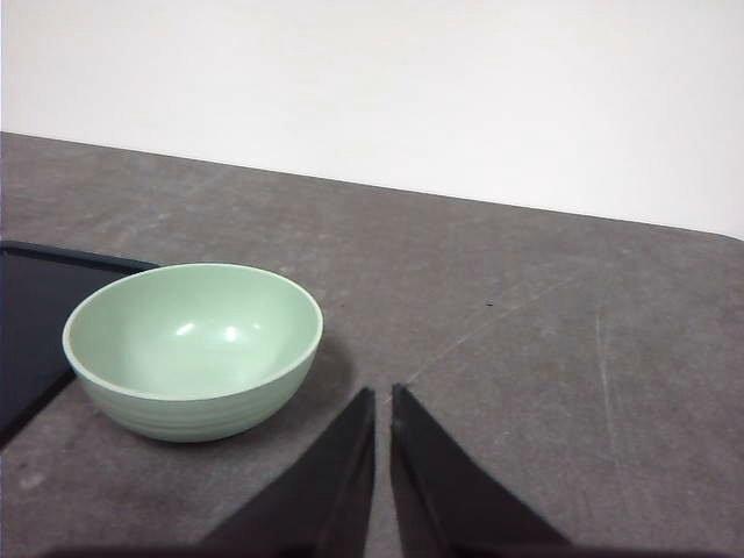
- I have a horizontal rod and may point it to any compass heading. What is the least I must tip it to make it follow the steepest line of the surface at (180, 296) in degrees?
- 71°
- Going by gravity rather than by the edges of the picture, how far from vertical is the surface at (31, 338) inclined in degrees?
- 89°
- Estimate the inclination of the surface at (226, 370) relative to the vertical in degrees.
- 86°
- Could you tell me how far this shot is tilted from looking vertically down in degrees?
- 62°
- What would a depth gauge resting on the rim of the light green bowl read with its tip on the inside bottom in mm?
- 54 mm
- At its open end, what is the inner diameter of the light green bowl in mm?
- 132 mm
